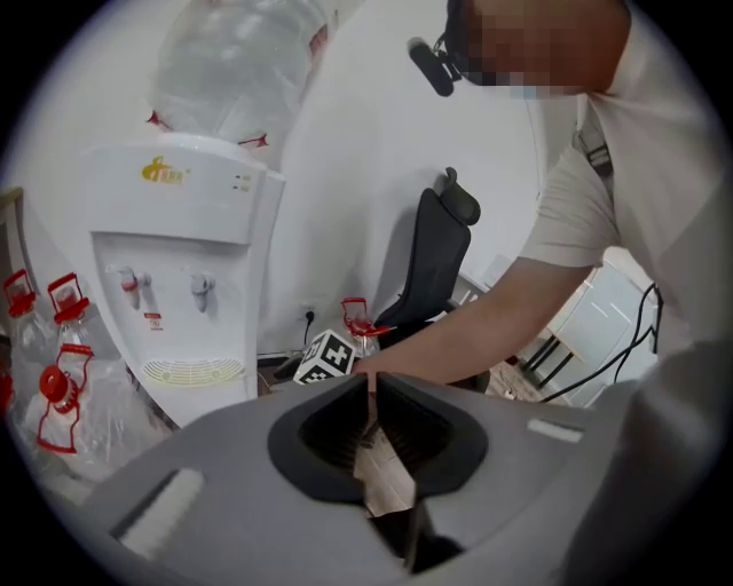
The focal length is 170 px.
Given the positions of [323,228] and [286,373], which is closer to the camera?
[286,373]

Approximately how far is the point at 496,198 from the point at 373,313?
1.113 m

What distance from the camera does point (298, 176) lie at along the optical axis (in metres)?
0.413

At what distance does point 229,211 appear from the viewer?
0.164m

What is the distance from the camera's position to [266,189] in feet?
0.574

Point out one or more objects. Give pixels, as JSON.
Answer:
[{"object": "dispenser", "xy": [184, 286]}]

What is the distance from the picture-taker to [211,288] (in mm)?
216

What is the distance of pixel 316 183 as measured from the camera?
1.479 ft

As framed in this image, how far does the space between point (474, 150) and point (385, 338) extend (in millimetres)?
1011

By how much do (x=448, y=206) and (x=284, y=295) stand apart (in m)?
0.757

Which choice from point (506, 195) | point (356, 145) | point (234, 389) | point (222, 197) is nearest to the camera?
point (222, 197)

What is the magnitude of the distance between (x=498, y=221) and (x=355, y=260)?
1174mm

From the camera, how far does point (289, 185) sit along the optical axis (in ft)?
1.364

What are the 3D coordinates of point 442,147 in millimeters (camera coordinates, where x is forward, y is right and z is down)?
(554, 308, -593)

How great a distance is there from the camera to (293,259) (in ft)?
1.827

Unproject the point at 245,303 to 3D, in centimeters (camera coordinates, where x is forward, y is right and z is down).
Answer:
(25.7, -20.6, 2.2)

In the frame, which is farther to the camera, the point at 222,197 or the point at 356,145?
the point at 356,145

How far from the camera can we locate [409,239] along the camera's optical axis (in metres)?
0.772
